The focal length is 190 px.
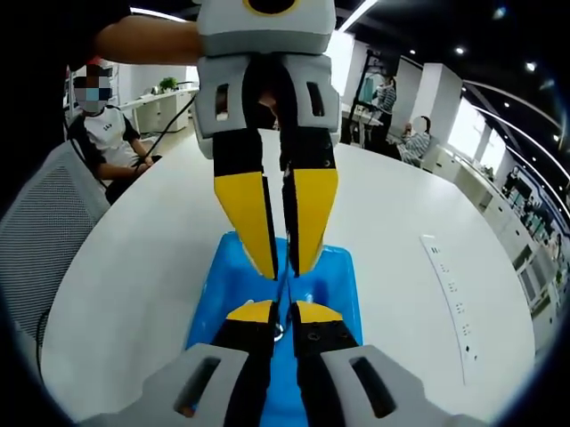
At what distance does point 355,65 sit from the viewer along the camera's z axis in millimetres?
2794

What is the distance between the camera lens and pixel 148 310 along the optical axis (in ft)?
0.44

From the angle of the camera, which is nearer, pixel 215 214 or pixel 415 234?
pixel 215 214

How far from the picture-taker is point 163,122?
2.47 m

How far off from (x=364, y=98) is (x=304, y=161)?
1800mm

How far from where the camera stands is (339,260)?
17.5 centimetres

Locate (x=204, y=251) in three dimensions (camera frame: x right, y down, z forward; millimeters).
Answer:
(-98, 41, 208)

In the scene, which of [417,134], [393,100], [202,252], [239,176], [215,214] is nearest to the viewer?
[239,176]

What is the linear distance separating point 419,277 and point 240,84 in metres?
0.31

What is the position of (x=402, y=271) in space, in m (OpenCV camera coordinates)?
(0.169, 0.080, 0.228)

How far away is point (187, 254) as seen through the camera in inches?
7.84

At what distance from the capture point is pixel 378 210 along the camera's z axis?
337 millimetres

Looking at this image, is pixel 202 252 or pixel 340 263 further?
pixel 202 252

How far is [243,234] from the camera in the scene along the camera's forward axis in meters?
0.08

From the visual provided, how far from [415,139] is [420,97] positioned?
238.7 centimetres

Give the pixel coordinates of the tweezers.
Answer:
[282, 288]

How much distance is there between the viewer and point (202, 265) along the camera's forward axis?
0.19m

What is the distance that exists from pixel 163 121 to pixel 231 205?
3611 mm
